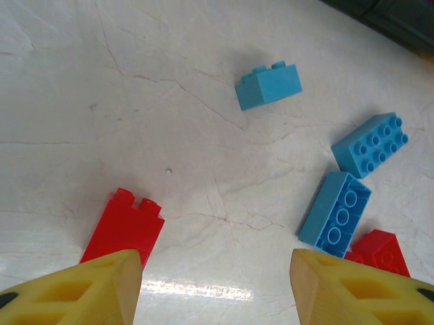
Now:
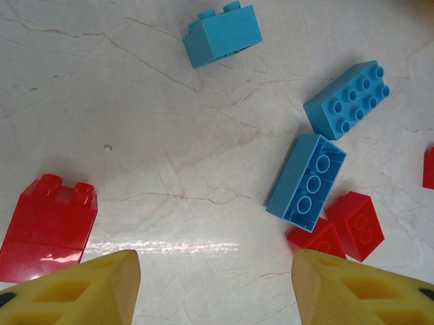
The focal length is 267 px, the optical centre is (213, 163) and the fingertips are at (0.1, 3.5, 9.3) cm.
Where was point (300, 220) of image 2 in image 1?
[330, 250]
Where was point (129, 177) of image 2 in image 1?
[183, 198]
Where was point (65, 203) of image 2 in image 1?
[139, 211]
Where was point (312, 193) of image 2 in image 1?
[341, 226]
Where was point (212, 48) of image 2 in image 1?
[264, 95]
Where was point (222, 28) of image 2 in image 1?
[272, 80]
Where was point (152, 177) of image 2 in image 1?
[201, 200]
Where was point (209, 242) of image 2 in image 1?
[246, 265]
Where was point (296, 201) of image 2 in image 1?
[326, 231]
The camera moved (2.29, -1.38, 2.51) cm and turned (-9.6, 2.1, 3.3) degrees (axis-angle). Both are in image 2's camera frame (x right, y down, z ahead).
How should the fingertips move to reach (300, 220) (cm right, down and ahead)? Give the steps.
Match in image 1: (330, 250)
Lens distortion: small
Without the rotation = (330, 250) rotated by (9.6, -2.1, -3.3) degrees = (318, 196)
Parallax in y = 196 - 220 = -24 px
Pixels from centre = 196 - 163 = 33 px
Depth = (focal length · move down - pixels from centre · move ahead) / parallax = (267 · (-1.38) - 33 · 2.51) / (-24) = (-368.46 - 82.83) / (-24) = -451.29 / (-24) = 18.8 cm
Right of the camera = (x - centre x) · depth / focal length = (300 - 213) · 18.8 / 267 = 6.1 cm
Down from the camera = (y - centre y) · depth / focal length = (220 - 163) · 18.8 / 267 = 4.0 cm
From the fingertips = (right, down, depth) - fingertips = (6.1, 4.0, 18.8) - (0.1, 3.5, 9.3) = (6.0, 0.5, 9.5) cm
Between the fingers? no
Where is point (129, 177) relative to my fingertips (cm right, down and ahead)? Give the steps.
Match in image 1: (183, 198)
Lens distortion: small
Without the rotation = (183, 198) rotated by (9.6, -2.1, -3.3) degrees = (174, 155)
Parallax in x = 174 - 129 = 45 px
Pixels from centre = 174 - 213 = -39 px
Depth = (focal length · move right - pixels from centre · move ahead) / parallax = (267 · 2.29 - (-39) · 2.51) / 45 = (611.43 - (-97.89)) / 45 = 709.32 / 45 = 15.8 cm
Right of the camera = (x - centre x) · depth / focal length = (129 - 213) · 15.8 / 267 = -5.0 cm
Down from the camera = (y - centre y) · depth / focal length = (177 - 163) · 15.8 / 267 = 0.8 cm
From the fingertips = (right, down, depth) - fingertips = (-5.0, 0.8, 15.8) - (0.1, 3.5, 9.3) = (-5.1, -2.7, 6.5) cm
Between the fingers? no
